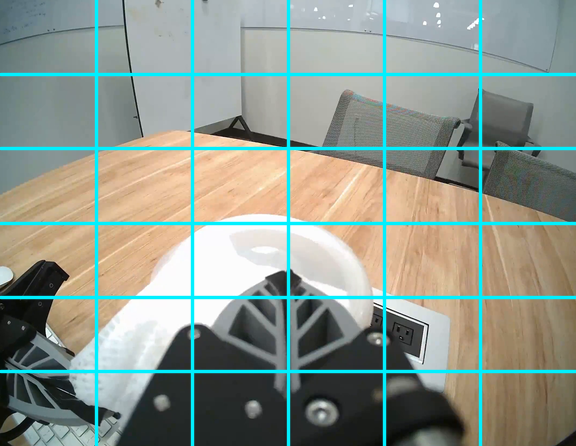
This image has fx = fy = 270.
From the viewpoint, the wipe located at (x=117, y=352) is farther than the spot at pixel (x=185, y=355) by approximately 0.03 meters.
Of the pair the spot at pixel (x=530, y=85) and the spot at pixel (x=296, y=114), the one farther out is the spot at pixel (x=296, y=114).
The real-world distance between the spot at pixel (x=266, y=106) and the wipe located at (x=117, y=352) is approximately 3.01 meters.
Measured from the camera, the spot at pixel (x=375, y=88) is 2.20 meters away.
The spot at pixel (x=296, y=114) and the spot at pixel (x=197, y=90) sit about 1.02 meters from each other.
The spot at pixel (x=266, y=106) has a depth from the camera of 2.80 meters.
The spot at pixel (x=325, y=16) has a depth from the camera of 2.07 meters.
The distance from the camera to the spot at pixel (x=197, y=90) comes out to 2.17 meters.
